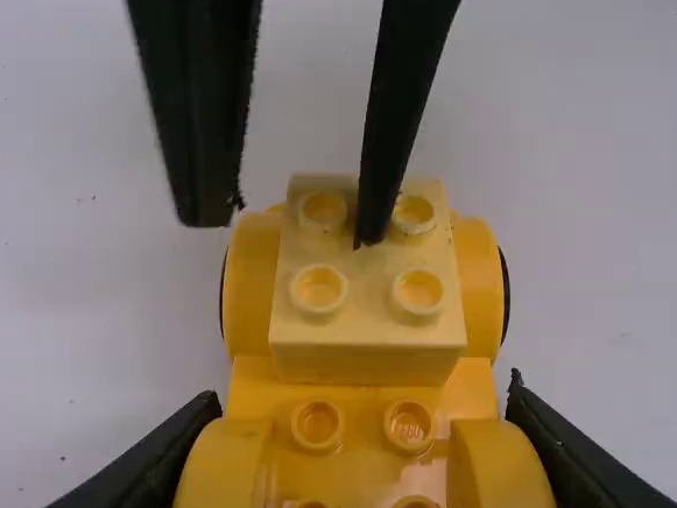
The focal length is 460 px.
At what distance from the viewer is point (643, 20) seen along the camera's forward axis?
0.21 meters

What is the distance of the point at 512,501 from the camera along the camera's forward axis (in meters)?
0.07

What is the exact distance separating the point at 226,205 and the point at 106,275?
0.07 m

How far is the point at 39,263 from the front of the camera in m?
0.13

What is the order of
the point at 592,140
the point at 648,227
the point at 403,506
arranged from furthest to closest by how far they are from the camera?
the point at 592,140 → the point at 648,227 → the point at 403,506

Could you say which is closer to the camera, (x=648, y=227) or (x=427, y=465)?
(x=427, y=465)

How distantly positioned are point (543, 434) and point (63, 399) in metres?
0.10

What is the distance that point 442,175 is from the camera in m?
0.15

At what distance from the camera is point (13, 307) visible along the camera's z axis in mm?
122

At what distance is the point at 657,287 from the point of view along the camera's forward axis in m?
0.12

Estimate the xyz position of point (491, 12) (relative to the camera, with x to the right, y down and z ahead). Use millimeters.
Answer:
(73, -116, 212)

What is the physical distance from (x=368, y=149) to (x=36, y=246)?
114 mm

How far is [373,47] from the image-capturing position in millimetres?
194

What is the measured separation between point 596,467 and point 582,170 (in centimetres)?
11.7

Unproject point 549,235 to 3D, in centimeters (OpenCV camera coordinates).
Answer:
(6.4, -0.5, 13.4)

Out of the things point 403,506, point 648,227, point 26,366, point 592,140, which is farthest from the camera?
point 592,140

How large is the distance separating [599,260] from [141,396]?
0.13 metres

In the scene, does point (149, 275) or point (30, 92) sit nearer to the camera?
point (149, 275)

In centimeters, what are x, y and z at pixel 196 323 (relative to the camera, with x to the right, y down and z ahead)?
(-3.6, 1.8, 11.9)

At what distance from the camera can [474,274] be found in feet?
0.29

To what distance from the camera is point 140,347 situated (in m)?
0.12

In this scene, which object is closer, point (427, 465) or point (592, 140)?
point (427, 465)

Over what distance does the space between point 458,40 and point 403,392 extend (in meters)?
0.17
